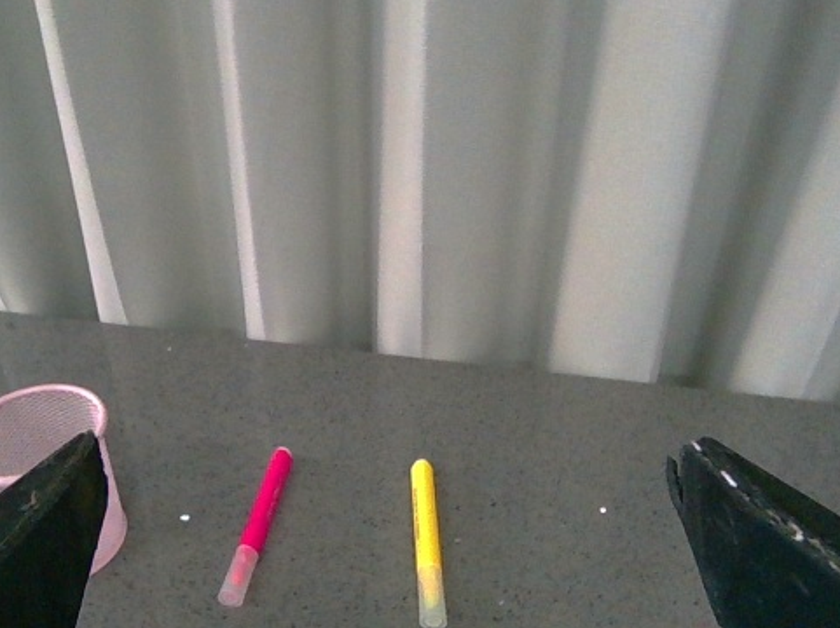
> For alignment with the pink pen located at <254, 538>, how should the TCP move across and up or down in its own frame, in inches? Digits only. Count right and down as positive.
(-2.1, 11.7)
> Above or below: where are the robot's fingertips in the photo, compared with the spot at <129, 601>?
above
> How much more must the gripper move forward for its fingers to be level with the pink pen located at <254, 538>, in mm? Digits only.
245
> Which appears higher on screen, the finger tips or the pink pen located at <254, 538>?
the finger tips
